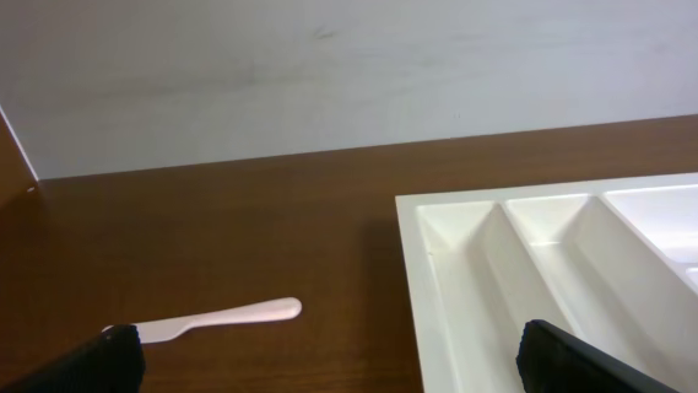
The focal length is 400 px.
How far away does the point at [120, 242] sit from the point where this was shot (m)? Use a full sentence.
The range from the camera to the point at [120, 242] is 0.442 meters.
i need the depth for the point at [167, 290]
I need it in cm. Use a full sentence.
The range from the camera to the point at [167, 290] is 36.3 centimeters.
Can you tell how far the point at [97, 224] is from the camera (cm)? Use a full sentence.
The distance from the camera to the point at [97, 224] is 48.4 centimeters.
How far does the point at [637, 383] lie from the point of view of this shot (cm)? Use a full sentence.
From the viewpoint of this photo, the point at [637, 383] is 6.5 centimeters away.
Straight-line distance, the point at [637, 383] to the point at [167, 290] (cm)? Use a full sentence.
The Euclidean distance from the point at [637, 383] to the point at [167, 290] measures 37.3 centimeters.
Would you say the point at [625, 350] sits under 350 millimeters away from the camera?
Yep
